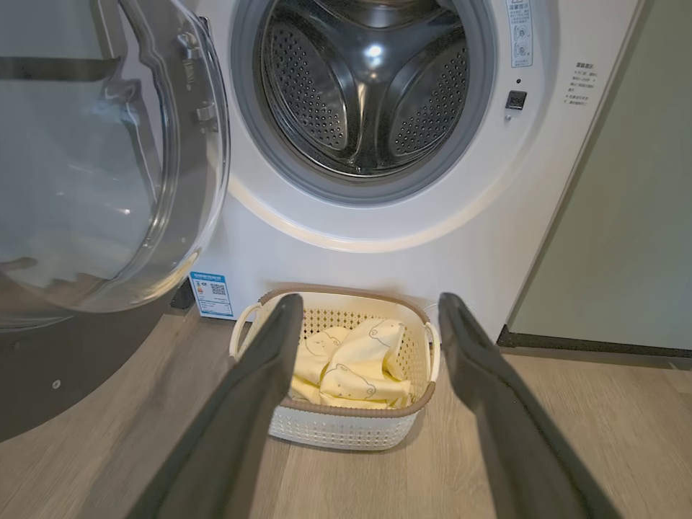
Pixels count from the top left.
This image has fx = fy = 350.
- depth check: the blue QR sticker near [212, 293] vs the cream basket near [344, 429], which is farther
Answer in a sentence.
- Between the blue QR sticker near [212, 293] and the cream basket near [344, 429], the greater distance from the camera belongs to the blue QR sticker.
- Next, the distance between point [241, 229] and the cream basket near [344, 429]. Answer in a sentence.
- The 3D distance between point [241, 229] and the cream basket near [344, 429] comes to 0.348 metres.
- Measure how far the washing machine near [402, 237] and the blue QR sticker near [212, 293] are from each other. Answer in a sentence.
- The actual distance between the washing machine near [402, 237] and the blue QR sticker near [212, 293] is close to 0.387 metres.
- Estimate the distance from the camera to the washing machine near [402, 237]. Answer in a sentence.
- The distance between the lens and the washing machine near [402, 237] is 0.577 metres.
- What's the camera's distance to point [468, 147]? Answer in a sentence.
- Measured from the camera, point [468, 147] is 0.478 metres away.
